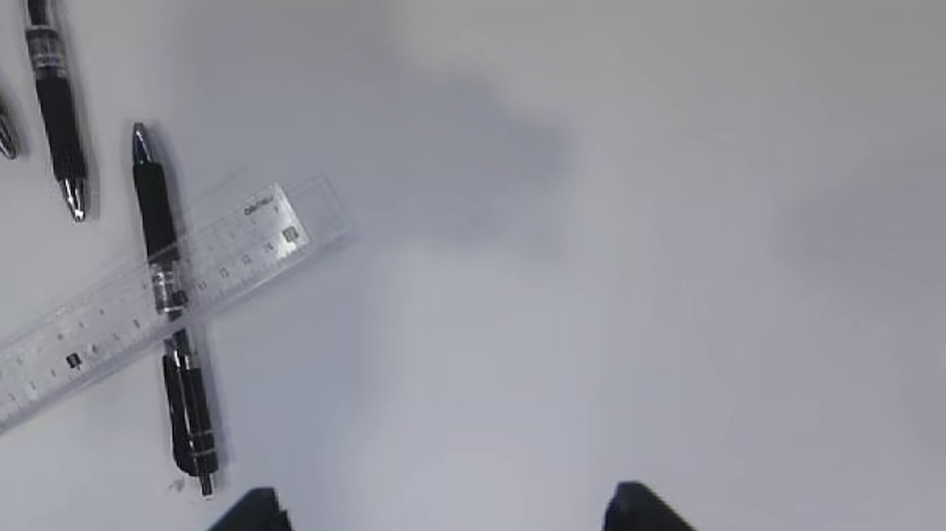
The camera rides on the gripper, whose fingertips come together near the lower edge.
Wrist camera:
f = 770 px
Query: How far are the pincers' tips from the ruler at (102, 329)?
Result: 22.8 cm
